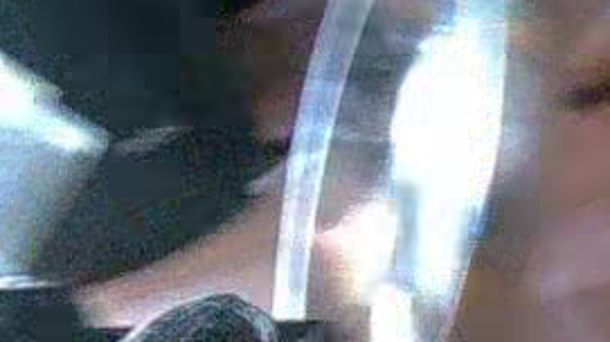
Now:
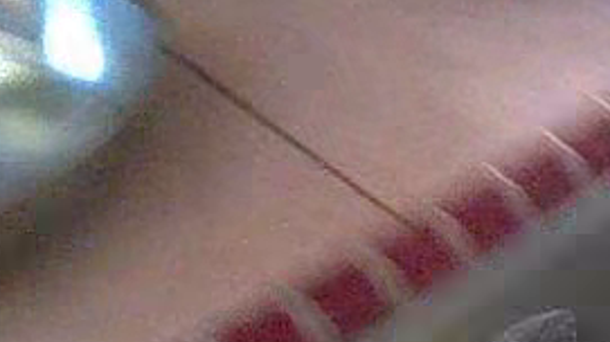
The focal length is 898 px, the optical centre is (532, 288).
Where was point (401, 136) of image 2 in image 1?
out of view
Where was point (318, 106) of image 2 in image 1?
out of view
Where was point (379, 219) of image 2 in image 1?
out of view
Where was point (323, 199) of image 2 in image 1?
out of view
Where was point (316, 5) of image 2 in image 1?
out of view
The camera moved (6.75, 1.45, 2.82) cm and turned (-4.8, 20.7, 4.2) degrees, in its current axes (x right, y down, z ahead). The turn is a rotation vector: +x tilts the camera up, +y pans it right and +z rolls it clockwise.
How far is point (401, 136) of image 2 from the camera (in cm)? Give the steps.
In image 1: out of view, so can't triangulate
Depth by eye ≈ 24.7 cm
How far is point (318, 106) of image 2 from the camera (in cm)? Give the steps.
In image 1: out of view, so can't triangulate
Depth by eye ≈ 26.4 cm
